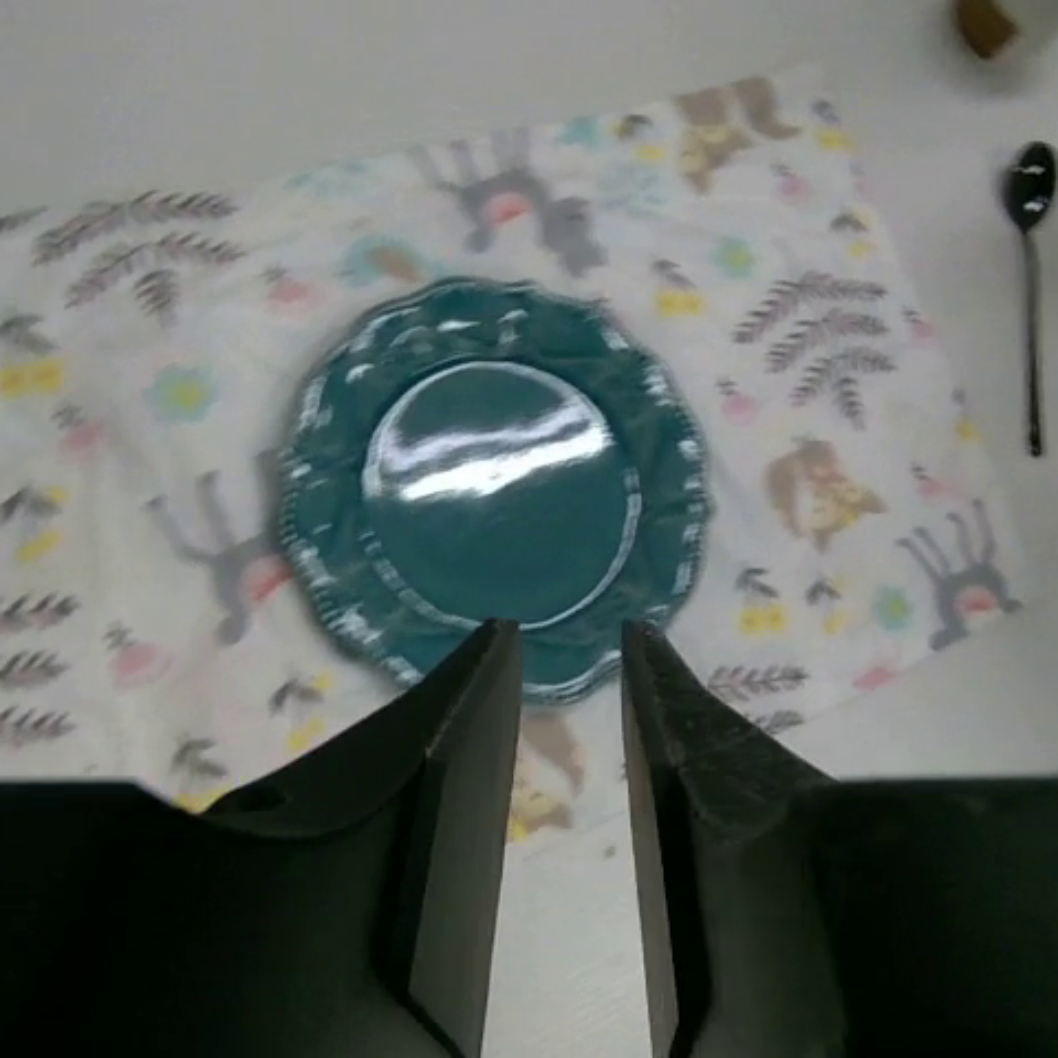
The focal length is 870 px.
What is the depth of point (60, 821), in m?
0.033
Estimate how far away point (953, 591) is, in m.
0.492
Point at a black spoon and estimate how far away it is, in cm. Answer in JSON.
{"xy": [1030, 181], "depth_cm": 55.5}
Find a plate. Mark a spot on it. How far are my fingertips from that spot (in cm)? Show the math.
Where the fingertips would meet: pixel (565, 635), depth ≈ 14.9 cm
Plate: pixel (497, 457), depth ≈ 41.7 cm
Forward = object depth − fingertip depth = 41.7 − 14.9 = 26.8 cm
Right of the fingertips ≈ -4.3 cm
Down from the fingertips ≈ -5.7 cm
Distance = √(forward² + right² + down²) = √(26.8² + (-4.3)² + (-5.7)²) = 27.7 cm
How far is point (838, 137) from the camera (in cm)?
52.9
